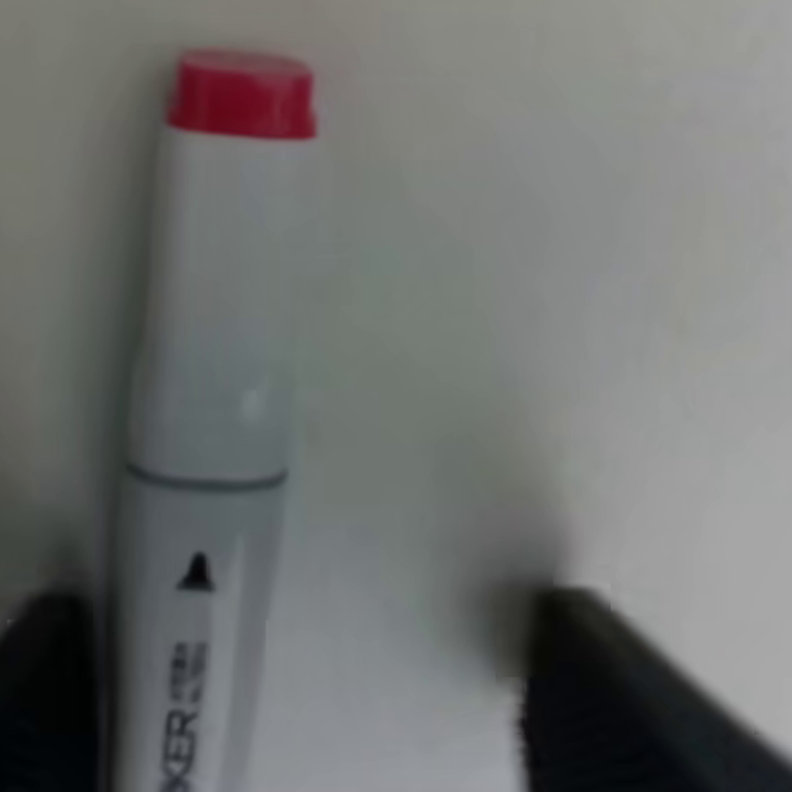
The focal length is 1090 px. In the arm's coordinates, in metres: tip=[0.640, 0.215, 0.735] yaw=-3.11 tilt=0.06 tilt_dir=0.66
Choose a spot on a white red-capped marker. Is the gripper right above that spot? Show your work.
White red-capped marker: pixel (214, 381)
Where the gripper would land: (304, 633)
Gap right in the image ≈ -0.008 m
Gap up in the image ≈ 0.039 m
Image right, in the arm's axes = (cos(yaw), sin(yaw)) = (cos(-3.11), sin(-3.11)) = (-1.000, -0.032)
Image up, in the arm's axes = (-sin(yaw), cos(yaw)) = (0.032, -1.000)
Move = gap right · image right + gap up · image up = -0.008 · (-1.000, -0.032) + 0.039 · (0.032, -1.000) = (0.009, -0.039) m
Goal = tip + move = (0.640, 0.215) + (0.009, -0.039) = (0.649, 0.176) m
Length of the move = √(0.009² + (-0.039)²) = 0.040 m
Lined up (within 0.02 m)? 0.040 ≥ 0.02, so no
